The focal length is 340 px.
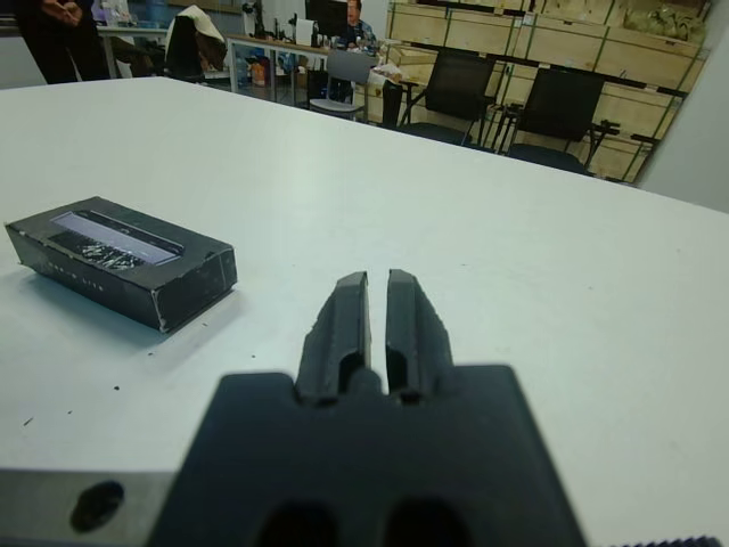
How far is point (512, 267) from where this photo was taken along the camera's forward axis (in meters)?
0.28

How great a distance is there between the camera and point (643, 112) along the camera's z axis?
2.03m

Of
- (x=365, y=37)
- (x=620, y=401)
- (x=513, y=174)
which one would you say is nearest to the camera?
(x=620, y=401)

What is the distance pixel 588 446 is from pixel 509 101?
2742 mm

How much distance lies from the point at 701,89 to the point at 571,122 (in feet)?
2.20

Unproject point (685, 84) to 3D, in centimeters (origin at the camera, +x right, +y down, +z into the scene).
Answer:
(178.8, -120.2, 188.3)

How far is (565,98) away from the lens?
6.652 ft

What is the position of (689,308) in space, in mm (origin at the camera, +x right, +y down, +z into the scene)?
(246, 12, 262)

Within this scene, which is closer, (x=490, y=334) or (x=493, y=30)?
(x=490, y=334)

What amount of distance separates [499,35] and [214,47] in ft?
6.25

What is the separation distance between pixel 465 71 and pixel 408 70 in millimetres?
577

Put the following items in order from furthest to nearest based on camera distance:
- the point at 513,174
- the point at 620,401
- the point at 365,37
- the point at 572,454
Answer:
the point at 365,37
the point at 513,174
the point at 620,401
the point at 572,454

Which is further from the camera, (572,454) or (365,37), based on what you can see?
(365,37)

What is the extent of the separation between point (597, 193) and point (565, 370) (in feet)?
1.31

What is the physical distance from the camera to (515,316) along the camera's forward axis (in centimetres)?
22.4

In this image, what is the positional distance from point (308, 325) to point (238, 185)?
0.22m

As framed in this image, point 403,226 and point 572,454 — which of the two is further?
point 403,226

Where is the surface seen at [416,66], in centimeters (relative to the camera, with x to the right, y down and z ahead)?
(31.0, -174.4, 260.4)

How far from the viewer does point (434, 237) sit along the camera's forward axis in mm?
301

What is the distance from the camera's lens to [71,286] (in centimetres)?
18.2

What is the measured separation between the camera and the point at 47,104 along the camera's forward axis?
1.643 ft

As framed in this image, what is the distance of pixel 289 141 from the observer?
489 mm

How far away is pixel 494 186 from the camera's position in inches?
17.49
